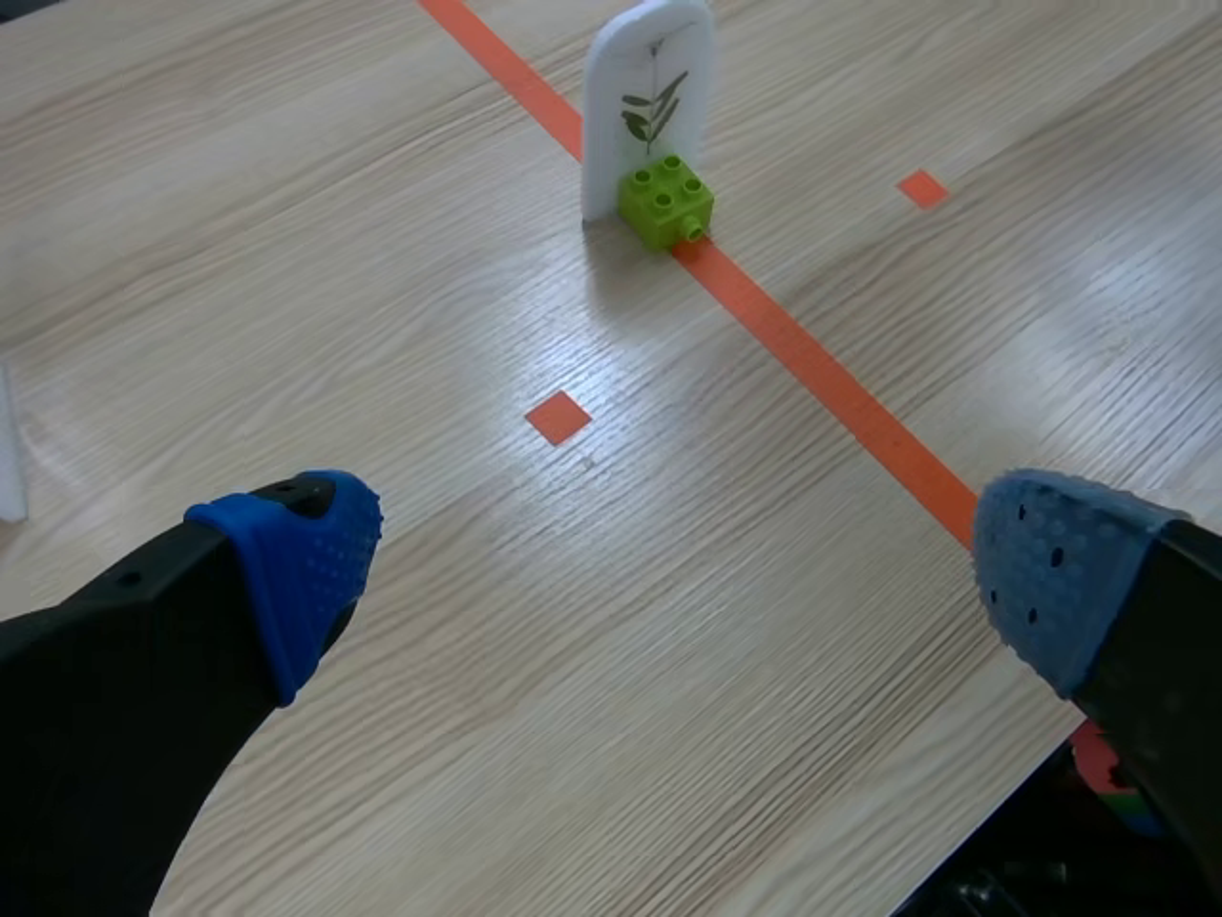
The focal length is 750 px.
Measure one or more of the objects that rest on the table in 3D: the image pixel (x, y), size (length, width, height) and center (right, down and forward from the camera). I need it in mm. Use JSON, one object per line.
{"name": "green toy block", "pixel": [667, 205], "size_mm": [34, 32, 21], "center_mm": [24, -110, 332]}

